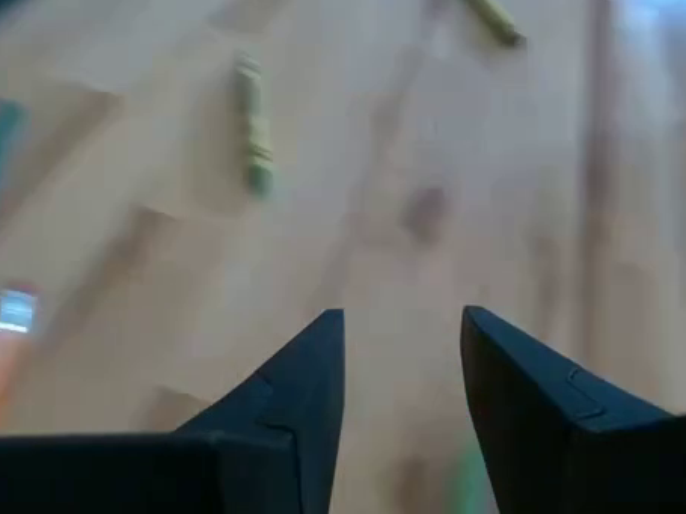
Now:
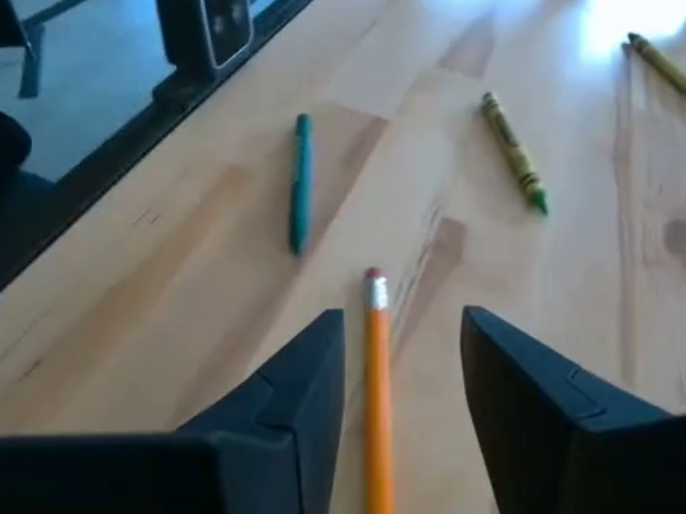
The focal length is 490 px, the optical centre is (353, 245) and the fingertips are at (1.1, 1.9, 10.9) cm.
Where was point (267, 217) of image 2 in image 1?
out of view
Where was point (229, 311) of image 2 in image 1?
out of view
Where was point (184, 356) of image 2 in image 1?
out of view
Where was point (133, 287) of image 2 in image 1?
out of view
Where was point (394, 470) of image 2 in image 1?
out of view
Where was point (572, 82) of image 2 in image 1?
[363, 28]
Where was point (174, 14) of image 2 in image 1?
out of view
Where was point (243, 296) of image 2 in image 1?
out of view
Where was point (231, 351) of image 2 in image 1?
out of view
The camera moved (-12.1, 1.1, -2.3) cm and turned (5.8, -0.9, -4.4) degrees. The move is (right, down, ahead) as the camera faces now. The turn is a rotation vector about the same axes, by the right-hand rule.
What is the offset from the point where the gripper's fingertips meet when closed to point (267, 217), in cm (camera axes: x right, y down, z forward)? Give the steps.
Same point in image 1: out of view, so can't triangulate
Estimated depth ≈ 20.8 cm
Right of the camera = (x - centre x) * depth / focal length = (267 - 353) * 20.8 / 490 = -3.7 cm
Down from the camera = (y - centre y) * depth / focal length = (217 - 245) * 20.8 / 490 = -1.2 cm
Offset = (right, down, depth) - fingertips = (-3.7, -1.2, 20.8) - (1.1, 1.9, 10.9) = (-4.8, -3.1, 9.9) cm
Between the fingers? no
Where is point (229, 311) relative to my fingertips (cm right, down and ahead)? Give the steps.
Same point in image 1: out of view, so can't triangulate
Estimated depth ≈ 17.8 cm
Right of the camera = (x - centre x) * depth / focal length = (229 - 353) * 17.8 / 490 = -4.5 cm
Down from the camera = (y - centre y) * depth / focal length = (311 - 245) * 17.8 / 490 = 2.4 cm
Offset = (right, down, depth) - fingertips = (-4.5, 2.4, 17.8) - (1.1, 1.9, 10.9) = (-5.6, 0.5, 6.9) cm
Between the fingers? no
